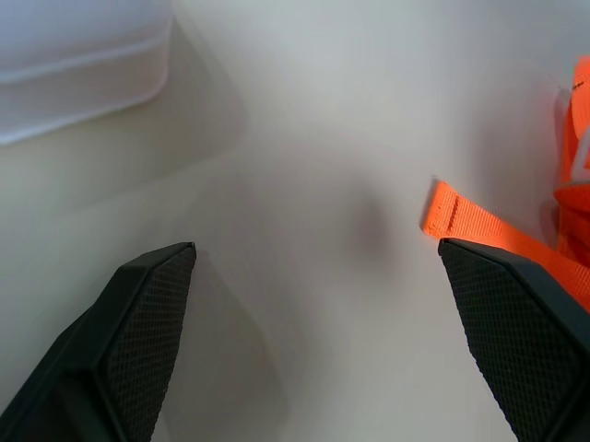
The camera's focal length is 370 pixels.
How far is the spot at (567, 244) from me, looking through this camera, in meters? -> 0.150 meters.
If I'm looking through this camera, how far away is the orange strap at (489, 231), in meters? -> I'd estimate 0.144 meters.
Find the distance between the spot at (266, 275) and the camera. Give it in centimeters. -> It's about 10.6 centimeters away.
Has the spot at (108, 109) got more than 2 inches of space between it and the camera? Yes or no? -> Yes.
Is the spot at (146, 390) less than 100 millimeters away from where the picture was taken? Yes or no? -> Yes.
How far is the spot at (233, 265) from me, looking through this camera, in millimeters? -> It's 103 millimeters away.
